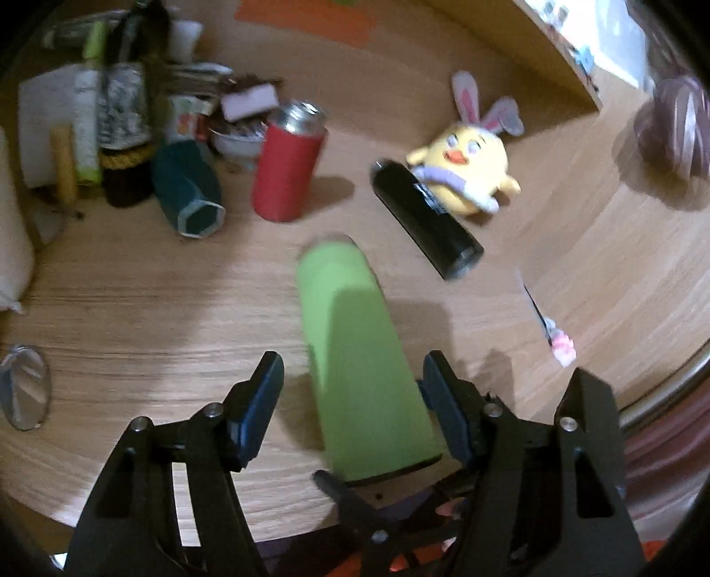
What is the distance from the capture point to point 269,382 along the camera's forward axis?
9.2 cm

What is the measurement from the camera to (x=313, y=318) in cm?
18.0

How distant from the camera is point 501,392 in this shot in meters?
0.250

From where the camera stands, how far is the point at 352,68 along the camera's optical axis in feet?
1.118

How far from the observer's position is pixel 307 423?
16.9cm

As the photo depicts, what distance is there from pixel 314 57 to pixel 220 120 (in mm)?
180

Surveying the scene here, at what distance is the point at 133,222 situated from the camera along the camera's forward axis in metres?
0.211

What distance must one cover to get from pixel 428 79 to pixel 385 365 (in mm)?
502

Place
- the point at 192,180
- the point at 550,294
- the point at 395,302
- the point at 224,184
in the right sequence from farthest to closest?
1. the point at 550,294
2. the point at 224,184
3. the point at 395,302
4. the point at 192,180

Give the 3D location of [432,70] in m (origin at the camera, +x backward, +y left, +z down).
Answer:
(-0.366, -0.141, -0.396)

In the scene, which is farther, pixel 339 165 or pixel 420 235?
pixel 339 165

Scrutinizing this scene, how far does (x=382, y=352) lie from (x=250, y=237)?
0.187 metres

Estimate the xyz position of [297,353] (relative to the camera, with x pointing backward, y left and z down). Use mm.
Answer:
(-203, 45, 51)

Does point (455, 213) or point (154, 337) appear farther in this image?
point (455, 213)

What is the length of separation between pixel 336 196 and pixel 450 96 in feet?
1.089

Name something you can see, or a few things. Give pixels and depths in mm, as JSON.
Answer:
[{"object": "hexagonal tube", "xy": [189, 189], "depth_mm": 197}]

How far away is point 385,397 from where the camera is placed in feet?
0.442

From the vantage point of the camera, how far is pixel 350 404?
13.5 centimetres
